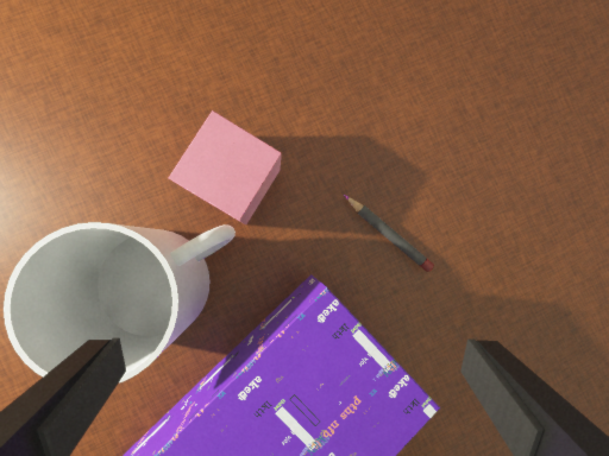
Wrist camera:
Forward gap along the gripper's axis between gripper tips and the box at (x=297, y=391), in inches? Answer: ~2.6 inches.
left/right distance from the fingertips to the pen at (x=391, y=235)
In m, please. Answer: Right: 0.079 metres.
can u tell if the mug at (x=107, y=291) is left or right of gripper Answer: Left.
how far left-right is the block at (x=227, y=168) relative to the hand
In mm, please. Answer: Left: 46 millimetres.
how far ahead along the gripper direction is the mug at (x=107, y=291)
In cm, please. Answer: ~14.6 centimetres.
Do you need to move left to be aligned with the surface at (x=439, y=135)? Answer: No.
